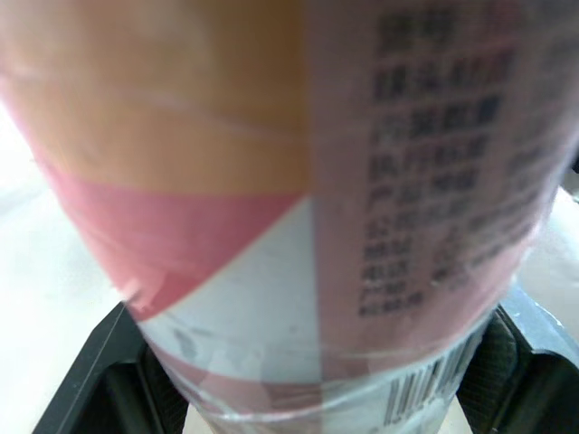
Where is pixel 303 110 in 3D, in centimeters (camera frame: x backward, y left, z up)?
(-4.3, -0.1, 1.3)

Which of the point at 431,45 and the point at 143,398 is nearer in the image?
the point at 431,45

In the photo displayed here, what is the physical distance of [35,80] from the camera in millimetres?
48

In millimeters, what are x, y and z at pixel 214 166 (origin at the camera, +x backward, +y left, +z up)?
(-45, 10, 6)

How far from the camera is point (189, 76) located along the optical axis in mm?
42

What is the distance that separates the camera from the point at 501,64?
47 mm

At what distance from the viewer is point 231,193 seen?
4.7cm

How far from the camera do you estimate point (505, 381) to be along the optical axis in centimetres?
6.1

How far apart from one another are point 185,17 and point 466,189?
44 millimetres

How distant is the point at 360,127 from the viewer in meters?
0.044

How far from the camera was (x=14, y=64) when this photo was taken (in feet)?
0.159

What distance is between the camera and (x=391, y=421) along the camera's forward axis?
6.2 cm

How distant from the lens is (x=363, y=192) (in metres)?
0.048

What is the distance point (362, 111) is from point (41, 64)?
42 mm

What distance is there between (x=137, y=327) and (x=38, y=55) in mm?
46

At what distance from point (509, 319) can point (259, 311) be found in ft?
0.144

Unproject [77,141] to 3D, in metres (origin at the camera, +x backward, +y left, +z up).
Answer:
(-0.051, 0.031, 0.011)

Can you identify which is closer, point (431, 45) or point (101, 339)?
point (431, 45)

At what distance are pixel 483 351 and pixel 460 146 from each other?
40mm
